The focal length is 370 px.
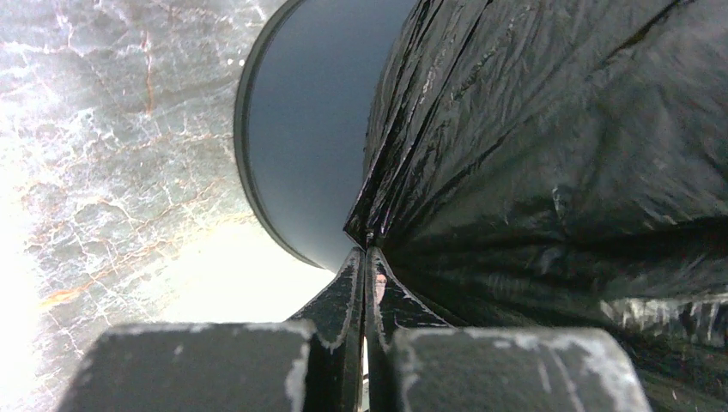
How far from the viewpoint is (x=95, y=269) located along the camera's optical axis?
8.10 inches

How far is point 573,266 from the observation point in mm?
99

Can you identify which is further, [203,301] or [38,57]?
[203,301]

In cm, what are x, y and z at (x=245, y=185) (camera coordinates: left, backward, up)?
(8.3, -24.7, 1.4)

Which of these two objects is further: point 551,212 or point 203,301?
point 203,301

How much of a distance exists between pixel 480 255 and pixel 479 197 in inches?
0.67

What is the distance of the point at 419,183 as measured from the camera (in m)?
0.117

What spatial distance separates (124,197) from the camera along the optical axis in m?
0.207

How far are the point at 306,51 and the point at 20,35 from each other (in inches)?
5.20

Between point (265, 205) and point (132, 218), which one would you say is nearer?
point (132, 218)

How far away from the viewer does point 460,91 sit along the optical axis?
0.114m

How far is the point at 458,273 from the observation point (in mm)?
113

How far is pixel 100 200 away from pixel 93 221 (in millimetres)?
12

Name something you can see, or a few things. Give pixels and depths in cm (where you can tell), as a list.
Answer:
- bin wall [318, 146]: 21.2 cm
- film [549, 154]

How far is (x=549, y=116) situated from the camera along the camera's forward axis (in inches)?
4.08

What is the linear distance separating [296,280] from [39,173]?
6.79 inches

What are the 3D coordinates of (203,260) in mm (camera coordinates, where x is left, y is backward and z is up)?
(110, -244, -35)

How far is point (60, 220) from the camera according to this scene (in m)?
0.190
